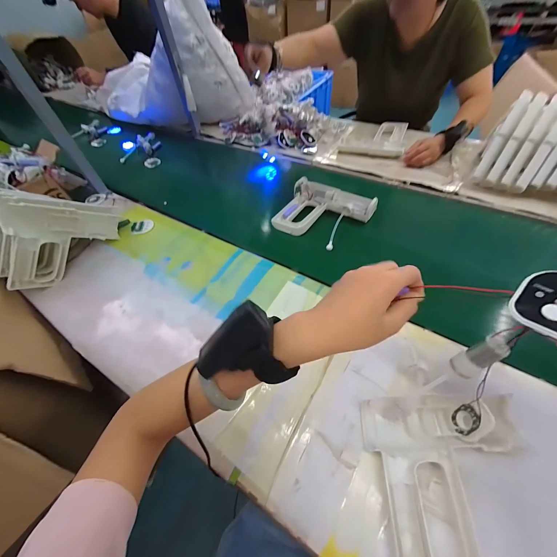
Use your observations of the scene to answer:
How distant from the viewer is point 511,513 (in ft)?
0.965

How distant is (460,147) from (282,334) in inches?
36.78

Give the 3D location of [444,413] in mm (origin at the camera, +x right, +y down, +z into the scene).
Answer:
(231, 188, 346)

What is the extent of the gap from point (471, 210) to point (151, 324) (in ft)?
3.685

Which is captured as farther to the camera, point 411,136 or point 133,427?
point 411,136

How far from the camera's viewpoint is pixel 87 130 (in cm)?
101.3

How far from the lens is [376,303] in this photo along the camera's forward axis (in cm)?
22.3

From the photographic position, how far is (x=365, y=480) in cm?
32.3

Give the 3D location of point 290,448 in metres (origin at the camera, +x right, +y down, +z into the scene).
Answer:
(0.017, 0.240, 0.351)

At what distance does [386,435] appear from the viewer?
1.136 feet

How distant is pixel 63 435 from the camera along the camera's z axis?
48.6cm

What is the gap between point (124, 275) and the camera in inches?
23.00

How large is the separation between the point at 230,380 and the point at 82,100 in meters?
1.678

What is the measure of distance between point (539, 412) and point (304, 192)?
622mm

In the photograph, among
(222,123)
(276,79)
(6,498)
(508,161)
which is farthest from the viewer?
(276,79)

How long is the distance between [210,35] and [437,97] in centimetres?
82.1

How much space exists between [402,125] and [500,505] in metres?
0.999

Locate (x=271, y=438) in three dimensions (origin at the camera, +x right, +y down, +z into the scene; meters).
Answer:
(-0.011, 0.235, 0.365)

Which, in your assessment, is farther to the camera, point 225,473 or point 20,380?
point 20,380

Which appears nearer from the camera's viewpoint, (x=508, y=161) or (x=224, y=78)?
(x=508, y=161)

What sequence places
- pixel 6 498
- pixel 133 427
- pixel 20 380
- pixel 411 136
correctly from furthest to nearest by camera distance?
pixel 411 136 > pixel 6 498 > pixel 20 380 > pixel 133 427

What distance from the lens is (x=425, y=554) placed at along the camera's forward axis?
0.265 meters

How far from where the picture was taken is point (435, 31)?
0.745 meters
